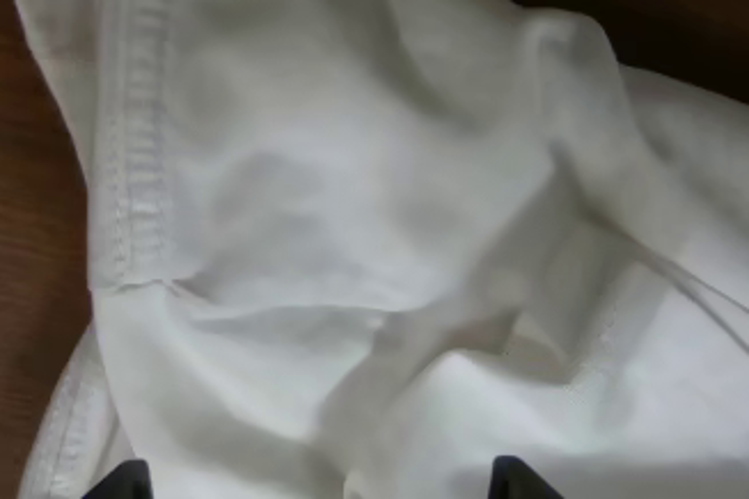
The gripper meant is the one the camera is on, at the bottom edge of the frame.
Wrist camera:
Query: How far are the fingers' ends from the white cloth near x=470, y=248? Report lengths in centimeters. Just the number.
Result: 6.7
